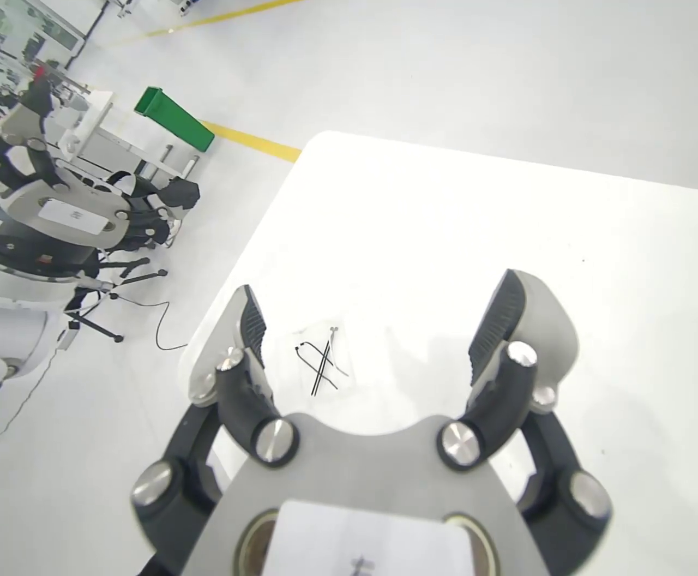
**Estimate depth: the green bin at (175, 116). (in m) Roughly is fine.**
About 1.96 m.

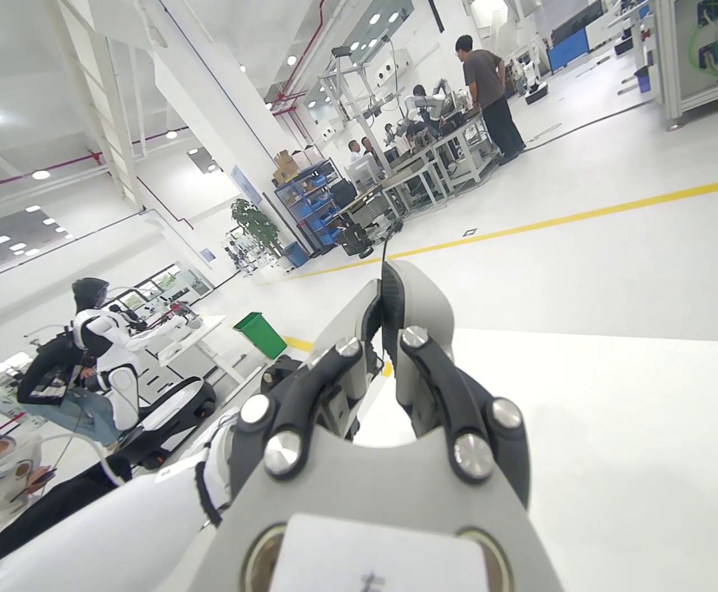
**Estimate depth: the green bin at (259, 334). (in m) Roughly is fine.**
About 2.42 m.

